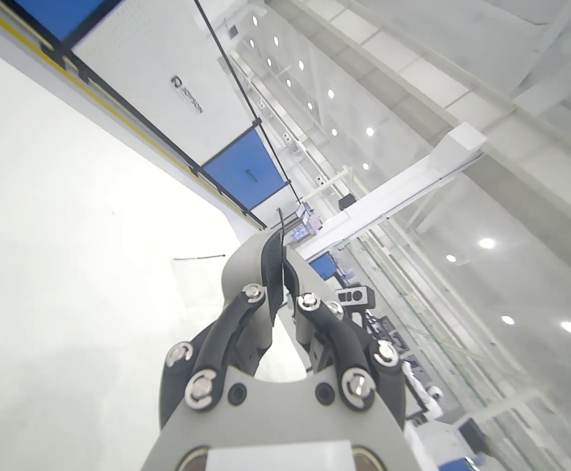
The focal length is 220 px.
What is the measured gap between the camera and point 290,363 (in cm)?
46.5

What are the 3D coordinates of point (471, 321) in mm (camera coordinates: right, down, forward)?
(3412, 1567, 3801)

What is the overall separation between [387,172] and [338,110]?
161.3 cm

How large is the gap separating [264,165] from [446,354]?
515.1 cm

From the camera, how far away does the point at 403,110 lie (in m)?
3.125

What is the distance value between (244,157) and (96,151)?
2466 millimetres

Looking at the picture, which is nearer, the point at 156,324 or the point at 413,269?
the point at 156,324

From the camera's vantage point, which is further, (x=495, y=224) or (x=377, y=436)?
(x=495, y=224)

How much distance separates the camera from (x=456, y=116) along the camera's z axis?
234.5 centimetres

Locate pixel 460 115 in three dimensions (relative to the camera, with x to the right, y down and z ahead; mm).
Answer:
(1899, -1308, 2336)

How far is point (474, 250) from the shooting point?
321.6 cm

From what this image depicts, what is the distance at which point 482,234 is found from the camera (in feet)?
9.693

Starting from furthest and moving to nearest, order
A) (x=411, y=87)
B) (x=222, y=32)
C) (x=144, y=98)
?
(x=222, y=32) > (x=411, y=87) > (x=144, y=98)

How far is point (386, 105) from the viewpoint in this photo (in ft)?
10.940

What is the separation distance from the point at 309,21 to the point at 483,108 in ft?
11.724

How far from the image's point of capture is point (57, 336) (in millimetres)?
152

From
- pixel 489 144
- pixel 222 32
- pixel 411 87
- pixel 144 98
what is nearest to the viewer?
pixel 144 98

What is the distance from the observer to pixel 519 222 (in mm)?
2430

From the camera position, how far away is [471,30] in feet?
6.726

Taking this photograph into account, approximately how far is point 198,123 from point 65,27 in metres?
1.030

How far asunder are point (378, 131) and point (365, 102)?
511 mm

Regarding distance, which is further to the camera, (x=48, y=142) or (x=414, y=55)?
(x=414, y=55)

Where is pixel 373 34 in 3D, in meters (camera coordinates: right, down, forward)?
(1.199, -2.754, 2.957)
